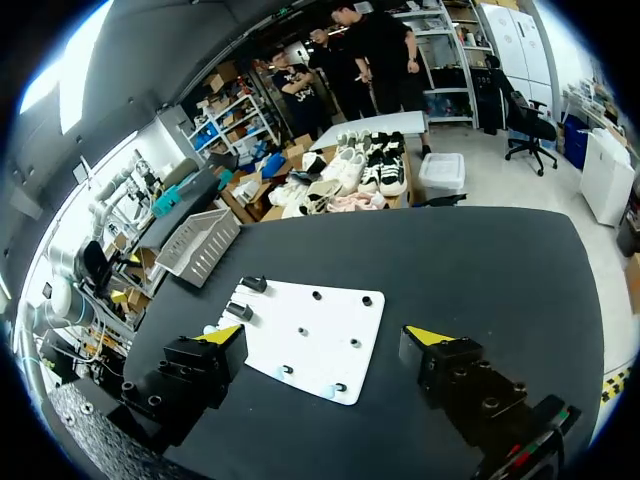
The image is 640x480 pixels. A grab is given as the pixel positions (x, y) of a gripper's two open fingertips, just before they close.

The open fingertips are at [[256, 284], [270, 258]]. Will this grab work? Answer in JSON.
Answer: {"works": false, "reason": "finger_hits_object"}

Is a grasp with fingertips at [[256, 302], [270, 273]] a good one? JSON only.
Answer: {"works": true}

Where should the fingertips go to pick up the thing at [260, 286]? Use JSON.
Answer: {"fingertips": [[252, 300], [261, 273]]}

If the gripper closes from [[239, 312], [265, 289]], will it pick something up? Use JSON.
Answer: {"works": false, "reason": "finger_hits_object"}

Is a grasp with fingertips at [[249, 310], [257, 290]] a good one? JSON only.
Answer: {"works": false, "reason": "finger_hits_object"}

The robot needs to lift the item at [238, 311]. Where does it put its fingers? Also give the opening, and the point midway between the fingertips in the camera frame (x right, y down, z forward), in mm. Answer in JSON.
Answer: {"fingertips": [[237, 328], [250, 300]], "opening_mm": 58, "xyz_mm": [-145, 114, 349]}

